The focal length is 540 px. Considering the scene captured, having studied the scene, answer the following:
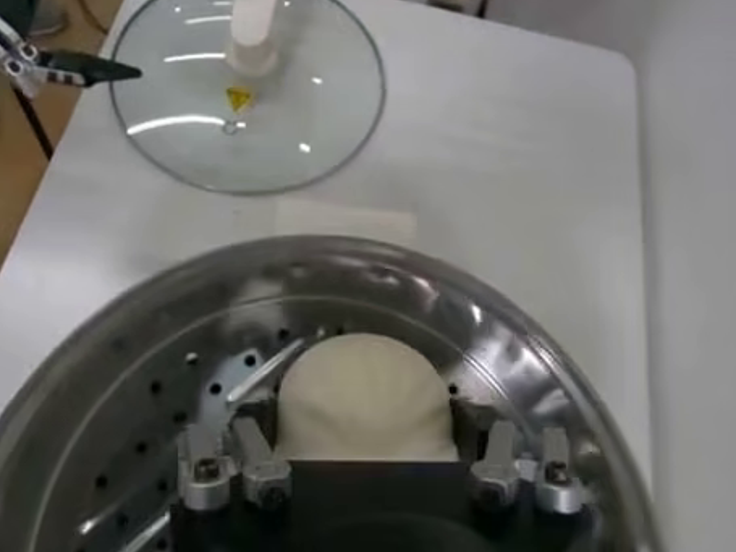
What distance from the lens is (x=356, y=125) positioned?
550mm

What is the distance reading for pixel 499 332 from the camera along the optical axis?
0.272 meters

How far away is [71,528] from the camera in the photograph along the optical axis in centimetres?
25.4

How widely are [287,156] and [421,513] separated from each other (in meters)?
0.434

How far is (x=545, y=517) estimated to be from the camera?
0.145 m

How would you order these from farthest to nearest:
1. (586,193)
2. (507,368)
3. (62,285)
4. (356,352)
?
(586,193) → (62,285) → (507,368) → (356,352)

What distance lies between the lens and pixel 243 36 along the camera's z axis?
504 mm

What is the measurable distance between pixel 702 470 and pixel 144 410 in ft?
1.373

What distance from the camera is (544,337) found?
25.9cm

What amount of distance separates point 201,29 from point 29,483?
0.485 metres

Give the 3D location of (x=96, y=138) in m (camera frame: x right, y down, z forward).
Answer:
(-0.266, -0.134, 0.511)

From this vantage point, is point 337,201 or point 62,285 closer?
point 62,285

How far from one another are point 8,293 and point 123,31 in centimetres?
29.0

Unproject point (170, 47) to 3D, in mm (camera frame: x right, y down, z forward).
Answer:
(-205, -236, 548)

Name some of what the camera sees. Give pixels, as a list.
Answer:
- bun (363, 400)

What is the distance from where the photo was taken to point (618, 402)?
0.491 metres

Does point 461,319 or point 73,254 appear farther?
point 73,254

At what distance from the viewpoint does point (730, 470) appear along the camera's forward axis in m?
0.403
